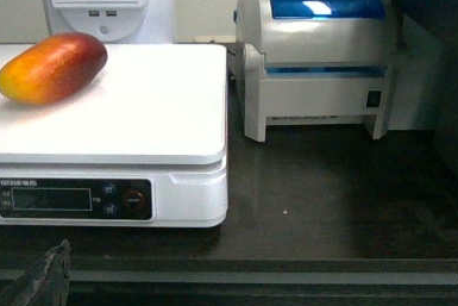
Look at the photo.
### By how much should the gripper move forward to bring its tips level with the mango? A rough figure will do.
13 in.

